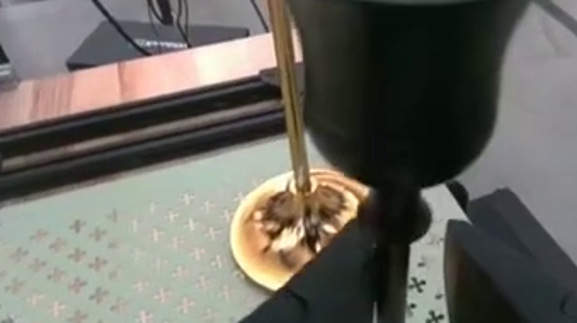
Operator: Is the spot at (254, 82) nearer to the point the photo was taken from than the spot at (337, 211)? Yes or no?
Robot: No.
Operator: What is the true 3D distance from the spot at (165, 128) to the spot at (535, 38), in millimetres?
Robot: ~1843 mm.
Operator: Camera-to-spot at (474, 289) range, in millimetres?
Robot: ~81 mm.
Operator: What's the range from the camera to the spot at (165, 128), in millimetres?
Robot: ~516 mm.
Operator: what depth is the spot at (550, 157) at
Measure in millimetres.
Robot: ~1531 mm.
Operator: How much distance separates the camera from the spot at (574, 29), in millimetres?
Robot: ~1995 mm.
